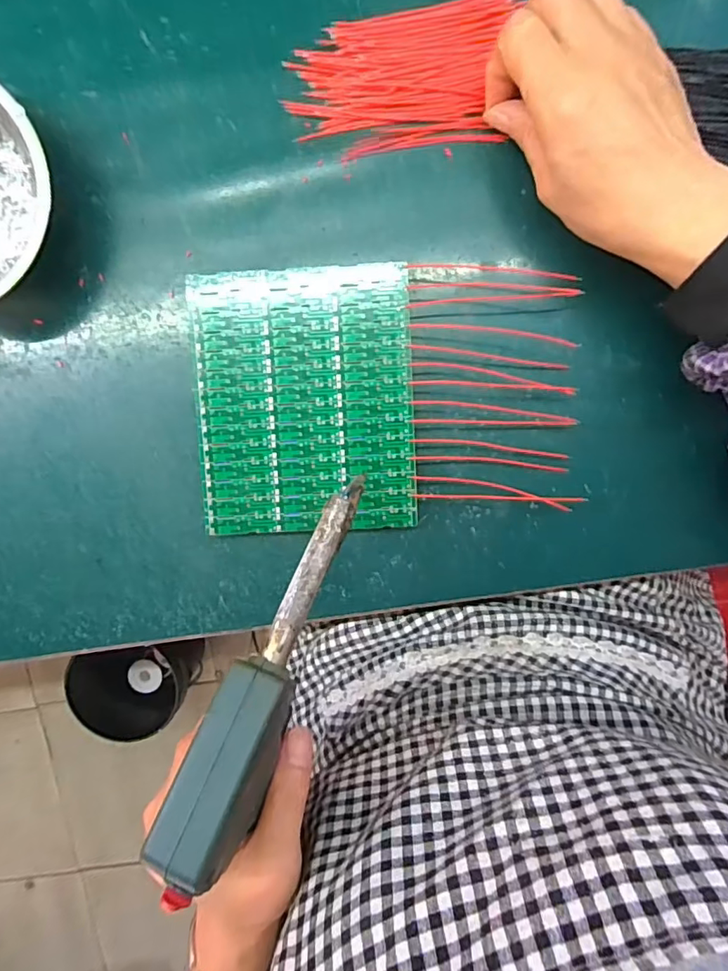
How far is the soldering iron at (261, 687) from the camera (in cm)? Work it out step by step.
Opposite edges: (362, 491), (163, 894)
Real size parallel to the image plane ≈ 20.8 cm
Size in pixels = sqrt((362 - 163)^2 + (894 - 491)^2) = 449 px
Focal length ≈ 520 px
Depth = focal length * real size / size in pixels = 520 * 20.8 / 449 = 24.1 cm
